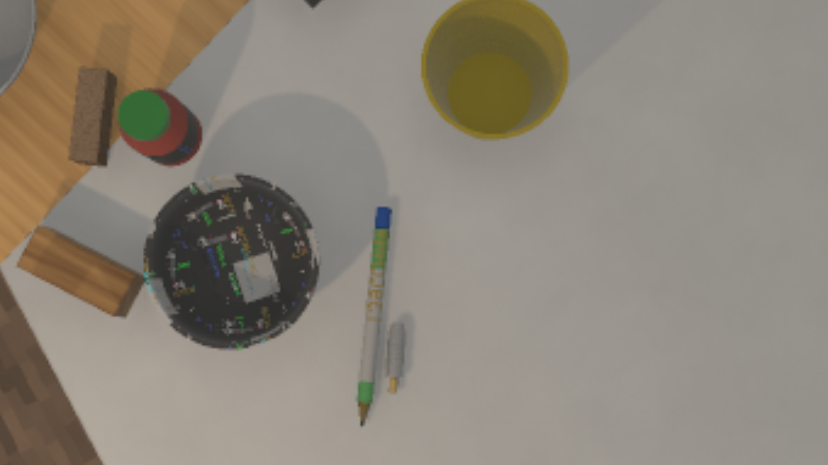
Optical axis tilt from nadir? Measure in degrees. About 4 deg.
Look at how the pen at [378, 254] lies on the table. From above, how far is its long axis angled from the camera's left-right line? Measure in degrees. About 84 deg.
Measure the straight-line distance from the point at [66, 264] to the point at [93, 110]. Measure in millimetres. About 102 mm.
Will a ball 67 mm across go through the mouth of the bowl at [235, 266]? Yes.
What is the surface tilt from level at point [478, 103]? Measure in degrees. About 0 deg.
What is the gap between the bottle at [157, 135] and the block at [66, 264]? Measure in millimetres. About 70 mm.
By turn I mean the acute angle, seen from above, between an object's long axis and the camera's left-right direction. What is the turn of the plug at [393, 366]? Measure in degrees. About 86 deg.
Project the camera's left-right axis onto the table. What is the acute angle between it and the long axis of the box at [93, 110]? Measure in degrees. About 84 deg.
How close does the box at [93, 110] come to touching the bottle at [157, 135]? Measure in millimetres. About 19 mm.
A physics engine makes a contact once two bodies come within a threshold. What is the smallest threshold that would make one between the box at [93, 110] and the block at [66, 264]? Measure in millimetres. About 46 mm.
